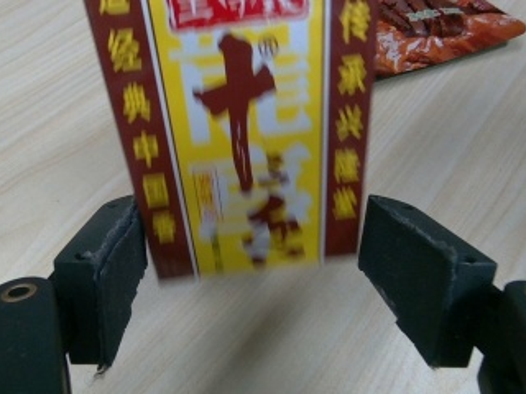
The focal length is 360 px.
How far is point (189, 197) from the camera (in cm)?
7.8
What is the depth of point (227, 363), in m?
0.133
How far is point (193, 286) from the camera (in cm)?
14.8
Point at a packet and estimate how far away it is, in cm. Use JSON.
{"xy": [239, 76], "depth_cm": 6.9}
